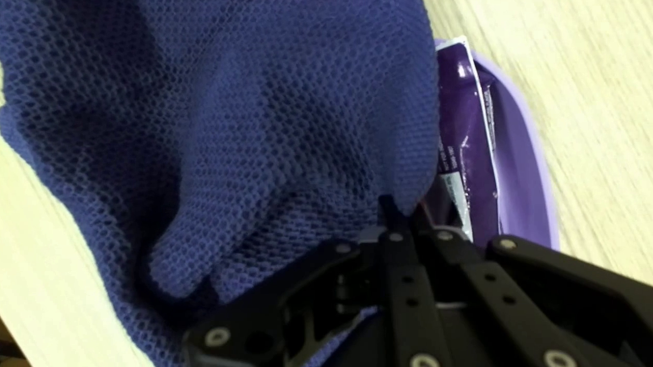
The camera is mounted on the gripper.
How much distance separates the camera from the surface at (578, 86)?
Roughly 19.6cm

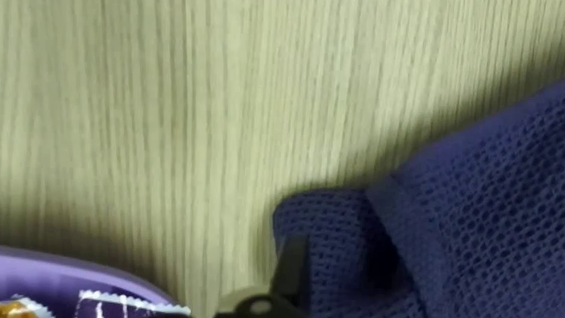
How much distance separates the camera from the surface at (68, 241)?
Roughly 22.5cm

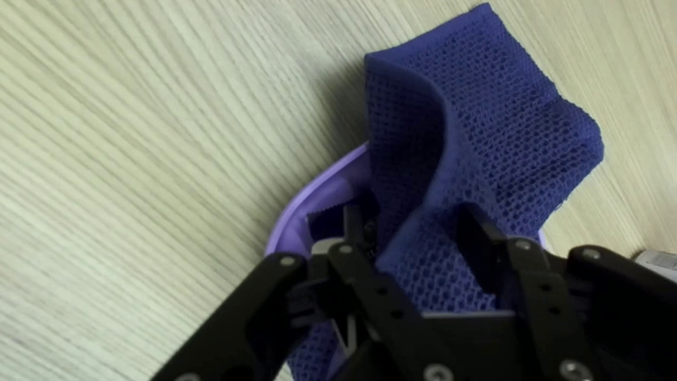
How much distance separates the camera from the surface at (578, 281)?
Roughly 12.0cm

